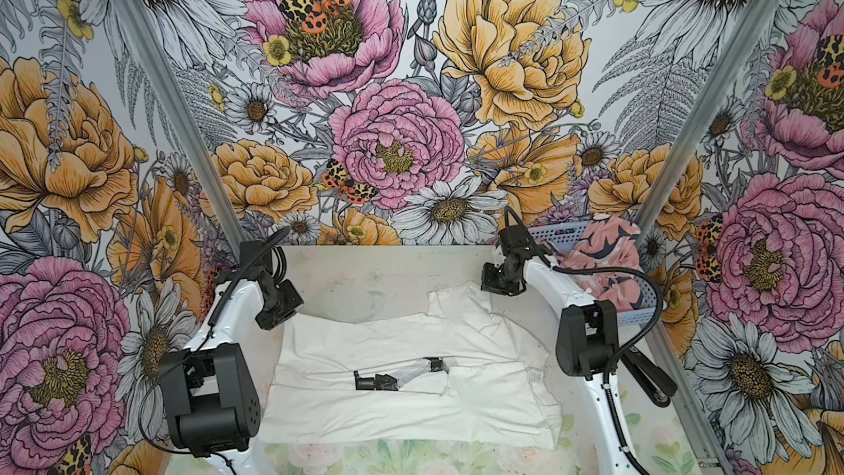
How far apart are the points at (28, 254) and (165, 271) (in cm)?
31.8
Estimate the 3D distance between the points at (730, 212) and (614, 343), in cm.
45.3
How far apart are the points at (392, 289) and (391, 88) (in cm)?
50.9
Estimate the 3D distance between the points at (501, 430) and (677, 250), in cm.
66.9
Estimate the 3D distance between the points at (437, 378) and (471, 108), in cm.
64.3
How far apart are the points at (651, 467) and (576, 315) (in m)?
0.41
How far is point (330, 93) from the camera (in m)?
0.92
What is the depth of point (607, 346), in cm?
70.8
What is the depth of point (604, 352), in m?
0.71
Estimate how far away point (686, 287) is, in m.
1.02
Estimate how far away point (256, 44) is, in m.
0.84
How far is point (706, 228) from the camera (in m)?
0.95
